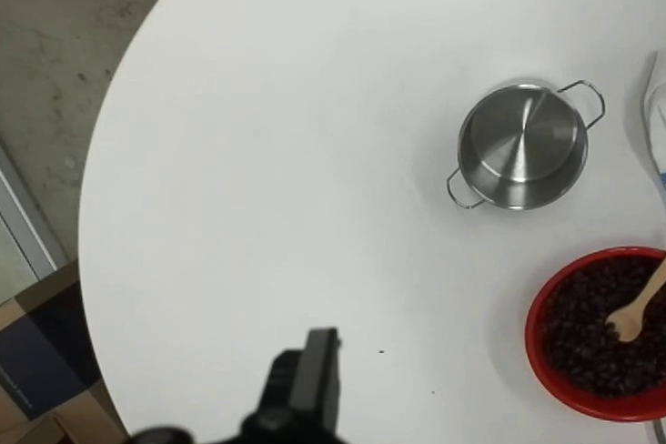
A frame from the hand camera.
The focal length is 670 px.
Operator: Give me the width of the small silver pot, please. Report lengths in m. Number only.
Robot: 0.100
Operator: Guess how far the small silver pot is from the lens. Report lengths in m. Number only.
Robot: 0.525
